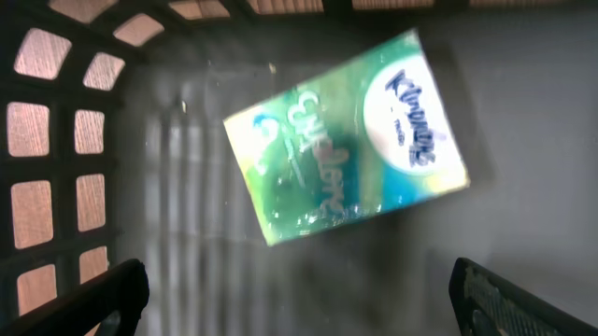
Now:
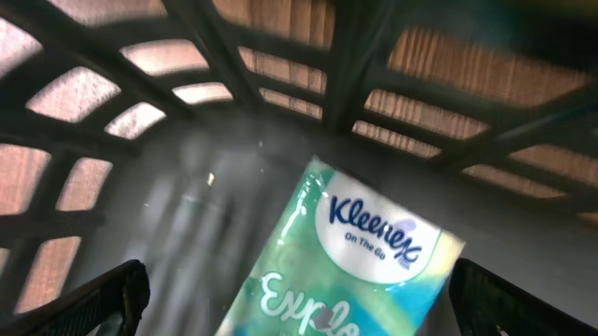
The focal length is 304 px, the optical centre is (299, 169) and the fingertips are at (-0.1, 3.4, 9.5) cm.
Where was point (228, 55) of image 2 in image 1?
out of view
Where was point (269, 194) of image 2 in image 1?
[229, 101]
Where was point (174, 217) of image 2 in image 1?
[169, 147]
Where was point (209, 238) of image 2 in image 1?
[199, 154]
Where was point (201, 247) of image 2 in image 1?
[195, 165]
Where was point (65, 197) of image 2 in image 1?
[77, 143]
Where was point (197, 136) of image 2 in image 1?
[160, 75]
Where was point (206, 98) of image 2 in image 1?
[147, 37]
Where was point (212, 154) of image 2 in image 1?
[179, 86]
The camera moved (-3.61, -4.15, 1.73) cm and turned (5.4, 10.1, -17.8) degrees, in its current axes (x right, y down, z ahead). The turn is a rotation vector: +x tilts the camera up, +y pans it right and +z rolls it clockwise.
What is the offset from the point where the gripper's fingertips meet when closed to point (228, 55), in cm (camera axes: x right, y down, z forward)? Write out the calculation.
In image 1: out of view, so can't triangulate
Depth by eye ≈ 7.6 cm
Right of the camera = (x − centre x) × depth / focal length = (228 − 299) × 7.6 / 304 = -1.8 cm
Down from the camera = (y − centre y) × depth / focal length = (55 − 169) × 7.6 / 304 = -2.9 cm
Offset = (right, down, depth) − fingertips = (-1.8, -2.9, 7.6) − (-0.1, 3.4, 9.5) = (-1.7, -6.3, -1.9) cm
Would the fingertips close on that exact spot? no
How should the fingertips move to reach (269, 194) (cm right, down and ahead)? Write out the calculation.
In image 1: (229, 101)
Lens distortion: small
Without the rotation = (229, 101) rotated by (-5.4, -10.1, 17.8) degrees = (194, 100)
Shift in y = 100 − 194 = -94 px
Pixels from centre = 100 − 169 = -69 px
Depth = (focal length × move down − pixels from centre × move ahead) / shift = (304 × (-4.15) − (-69) × 1.73) / (-94) = (-1261.6 − (-119.37)) / (-94) = -1142.23 / (-94) = 12.2 cm
Right of the camera = (x − centre x) × depth / focal length = (269 − 299) × 12.2 / 304 = -1.2 cm
Down from the camera = (y − centre y) × depth / focal length = (194 − 169) × 12.2 / 304 = 1.0 cm
Offset = (right, down, depth) − fingertips = (-1.2, 1.0, 12.2) − (-0.1, 3.4, 9.5) = (-1.1, -2.4, 2.7) cm
Would the fingertips close on that exact spot? no
